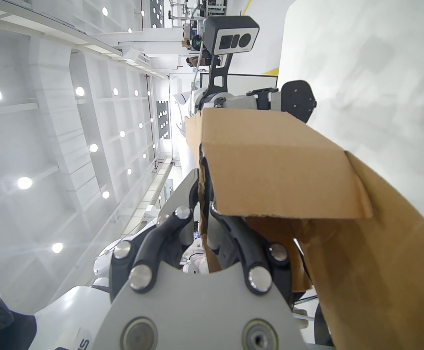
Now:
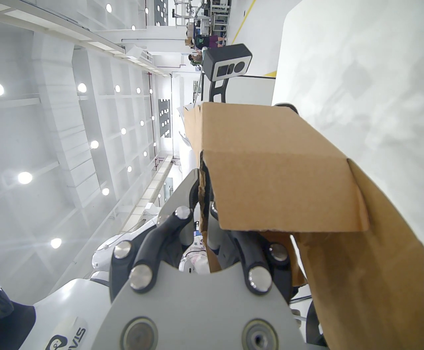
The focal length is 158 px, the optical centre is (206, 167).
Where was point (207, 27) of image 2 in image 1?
[203, 28]
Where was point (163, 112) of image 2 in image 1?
[162, 113]
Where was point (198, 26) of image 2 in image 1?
[194, 27]
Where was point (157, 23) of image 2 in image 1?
[154, 25]
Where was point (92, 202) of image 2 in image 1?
[92, 205]
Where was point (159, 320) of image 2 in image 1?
on the gripper
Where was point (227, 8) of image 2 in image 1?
[223, 8]
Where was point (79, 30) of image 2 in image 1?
[76, 34]
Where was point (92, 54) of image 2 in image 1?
[89, 58]
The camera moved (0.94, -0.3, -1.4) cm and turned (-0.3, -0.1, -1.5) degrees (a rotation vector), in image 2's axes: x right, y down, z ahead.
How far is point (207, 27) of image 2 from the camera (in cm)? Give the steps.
Match in image 1: (203, 28)
Lens distortion: too large to triangulate
Depth by eye ≈ 467.4 cm
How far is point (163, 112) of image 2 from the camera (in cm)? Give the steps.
Match in image 1: (162, 113)
Lens distortion: small
Without the rotation = (162, 113) rotated by (0.3, 0.1, 1.5) degrees = (164, 111)
Disparity in x = 164 - 163 = 1 px, too small to triangulate
Depth by eye ≈ 702.4 cm
